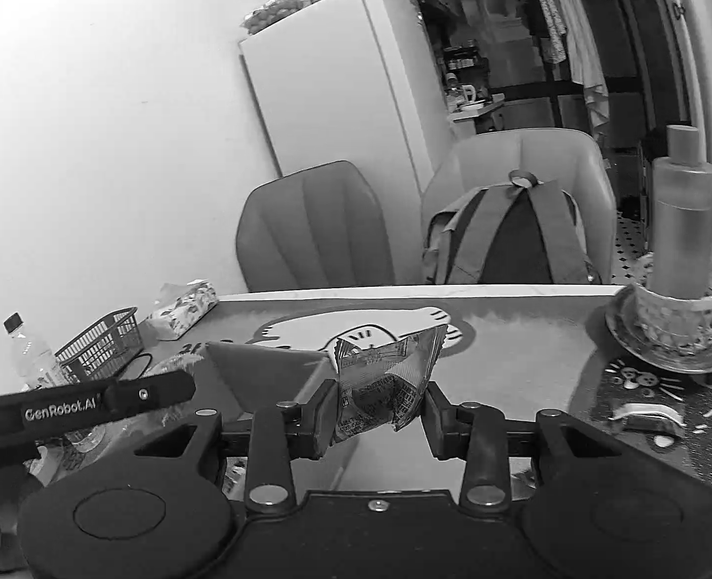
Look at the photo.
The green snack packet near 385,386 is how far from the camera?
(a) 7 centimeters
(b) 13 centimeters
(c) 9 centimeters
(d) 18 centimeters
b
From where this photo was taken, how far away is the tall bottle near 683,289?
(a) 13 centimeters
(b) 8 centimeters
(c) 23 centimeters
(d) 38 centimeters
c
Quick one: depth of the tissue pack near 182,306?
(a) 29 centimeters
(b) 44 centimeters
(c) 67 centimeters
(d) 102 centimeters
c
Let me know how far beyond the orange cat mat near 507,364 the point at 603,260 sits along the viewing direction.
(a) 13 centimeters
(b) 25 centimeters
b
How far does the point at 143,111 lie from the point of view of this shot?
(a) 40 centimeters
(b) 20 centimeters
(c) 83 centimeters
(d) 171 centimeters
c
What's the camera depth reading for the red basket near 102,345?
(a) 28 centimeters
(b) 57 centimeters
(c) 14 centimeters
b
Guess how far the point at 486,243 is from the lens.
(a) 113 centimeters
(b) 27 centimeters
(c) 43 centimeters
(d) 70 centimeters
d
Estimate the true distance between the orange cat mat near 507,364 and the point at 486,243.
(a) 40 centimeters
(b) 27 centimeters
a
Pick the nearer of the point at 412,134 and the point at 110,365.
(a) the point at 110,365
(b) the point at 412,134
a
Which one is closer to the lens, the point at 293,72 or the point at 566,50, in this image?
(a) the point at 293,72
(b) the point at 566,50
a
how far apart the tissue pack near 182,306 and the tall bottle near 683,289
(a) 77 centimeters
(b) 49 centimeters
a
